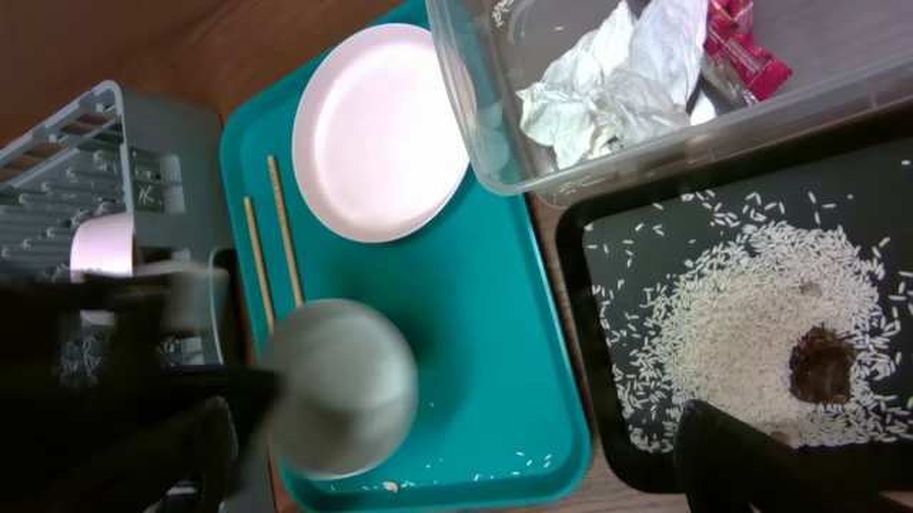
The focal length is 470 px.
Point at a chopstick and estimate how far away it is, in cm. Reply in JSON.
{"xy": [271, 158], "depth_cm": 46.9}
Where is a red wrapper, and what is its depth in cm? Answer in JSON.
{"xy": [731, 44], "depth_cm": 26.0}
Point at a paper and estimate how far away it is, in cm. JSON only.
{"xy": [607, 100], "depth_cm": 29.1}
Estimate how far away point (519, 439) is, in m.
0.349
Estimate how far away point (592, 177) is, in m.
0.293
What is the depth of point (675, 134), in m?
0.226
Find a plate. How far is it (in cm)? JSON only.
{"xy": [378, 150], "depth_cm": 40.9}
